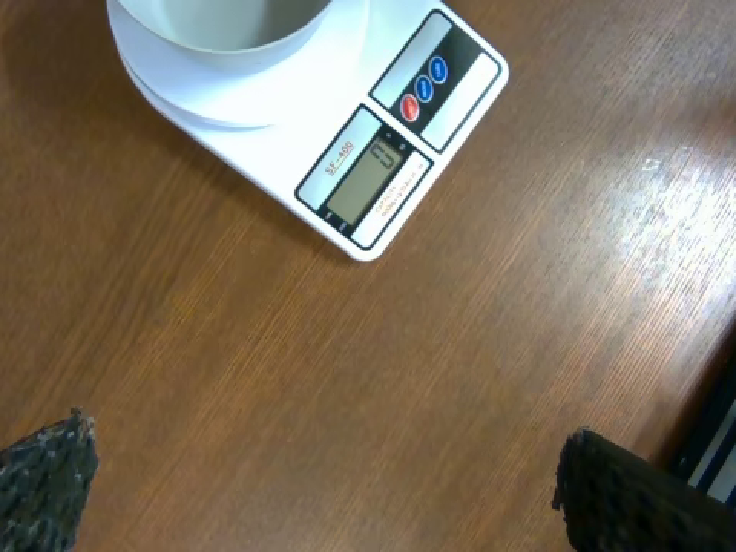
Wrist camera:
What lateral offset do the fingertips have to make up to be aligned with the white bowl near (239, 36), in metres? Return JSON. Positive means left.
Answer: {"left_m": 0.051}
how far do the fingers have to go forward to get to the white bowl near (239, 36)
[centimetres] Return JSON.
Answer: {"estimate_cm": 22.4}
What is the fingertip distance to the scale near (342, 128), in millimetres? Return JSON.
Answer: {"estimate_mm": 226}
